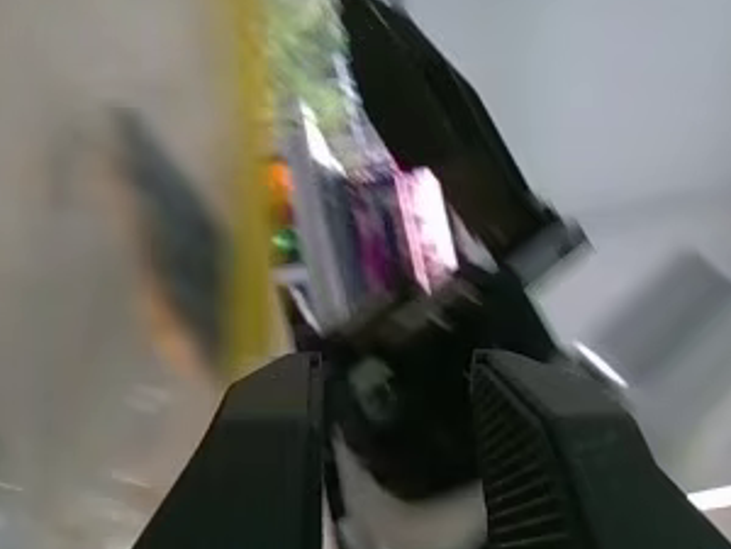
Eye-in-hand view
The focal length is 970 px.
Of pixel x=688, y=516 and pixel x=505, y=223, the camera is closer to pixel x=688, y=516.
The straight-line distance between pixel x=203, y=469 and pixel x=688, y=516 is 3.6cm.
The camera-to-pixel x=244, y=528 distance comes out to 6.9cm.
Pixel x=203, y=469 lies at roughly 7.4cm from the camera.
